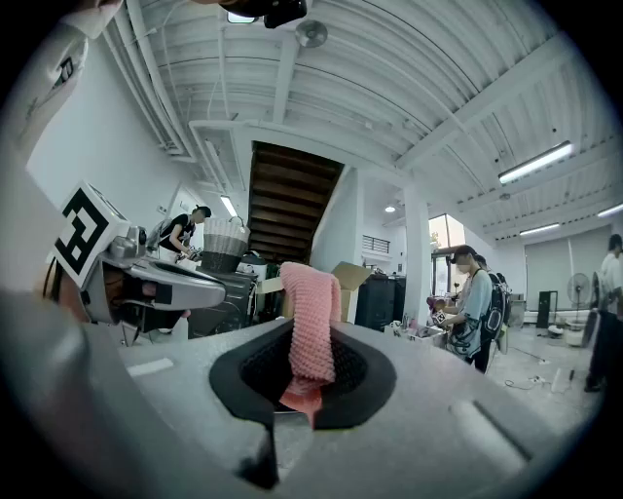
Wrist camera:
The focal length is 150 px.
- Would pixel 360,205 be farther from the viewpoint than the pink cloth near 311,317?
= Yes.
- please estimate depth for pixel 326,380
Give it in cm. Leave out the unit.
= 6.8
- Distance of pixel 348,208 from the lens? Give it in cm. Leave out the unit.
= 193.5
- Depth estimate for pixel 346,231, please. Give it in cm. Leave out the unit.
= 187.5
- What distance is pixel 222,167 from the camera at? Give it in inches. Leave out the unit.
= 78.9
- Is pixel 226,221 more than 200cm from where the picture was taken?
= No.
